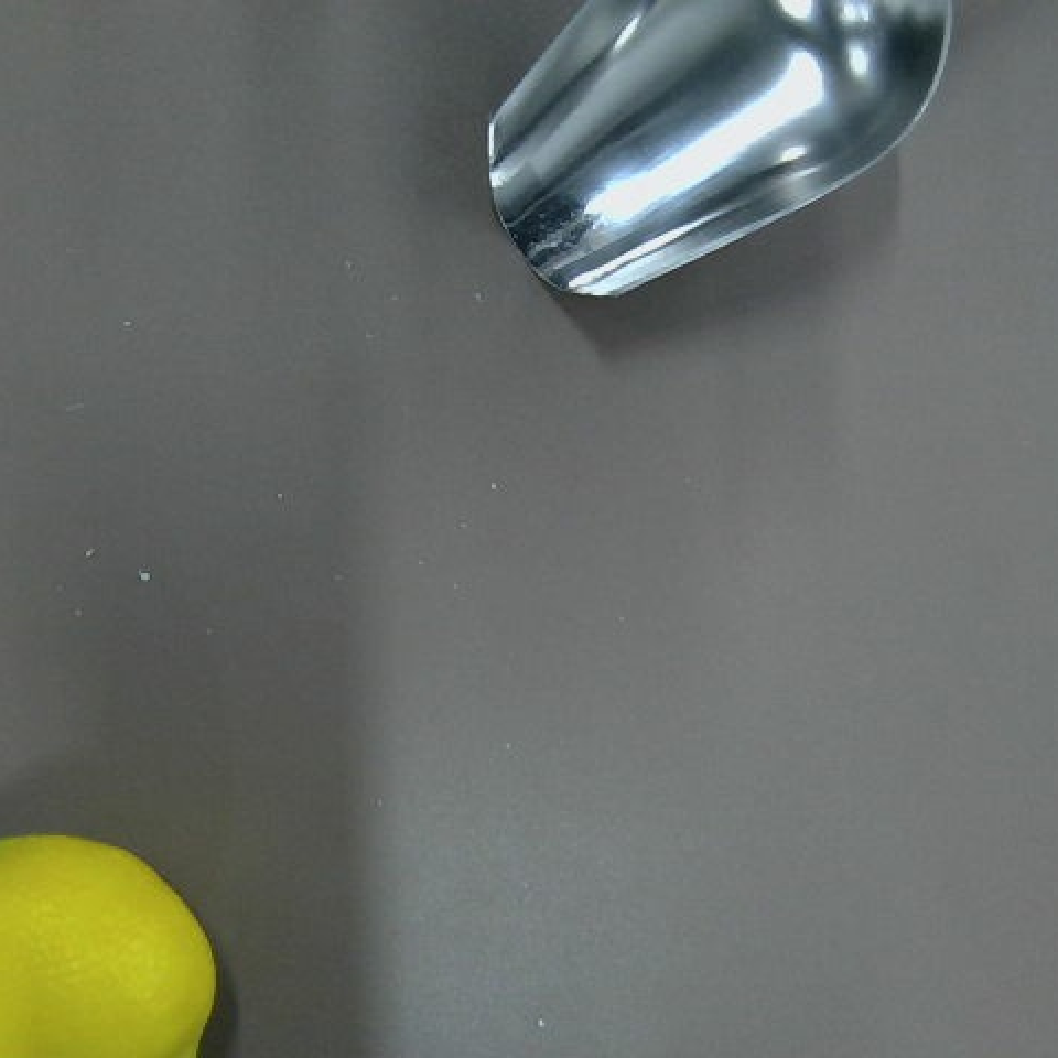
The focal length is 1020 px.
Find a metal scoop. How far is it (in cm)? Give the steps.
Position in the image: (675, 122)
Edge pixels: (490, 147), (893, 147)
Size in the image = 893 - 490 = 403 px
Physical size ≈ 12.4 cm
Depth = focal length × physical size / size in the image = 1020 × 12.4 / 403 = 31.4 cm
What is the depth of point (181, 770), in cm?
33.9
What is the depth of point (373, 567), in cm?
34.0
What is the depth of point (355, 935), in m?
0.34
